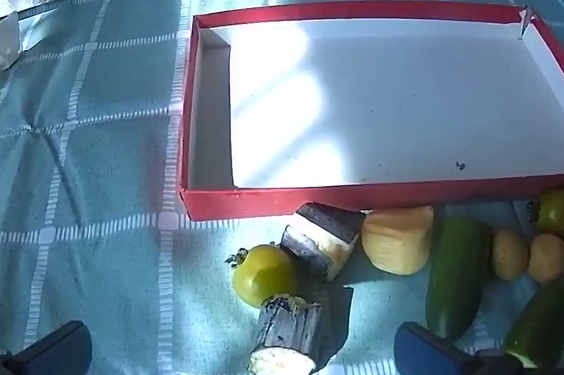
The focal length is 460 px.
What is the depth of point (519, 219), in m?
0.270
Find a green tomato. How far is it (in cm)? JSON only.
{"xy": [263, 271], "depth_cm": 23.9}
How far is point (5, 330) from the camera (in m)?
0.260
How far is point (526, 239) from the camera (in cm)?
26.2
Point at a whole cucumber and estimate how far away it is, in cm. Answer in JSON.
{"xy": [461, 252], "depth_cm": 23.3}
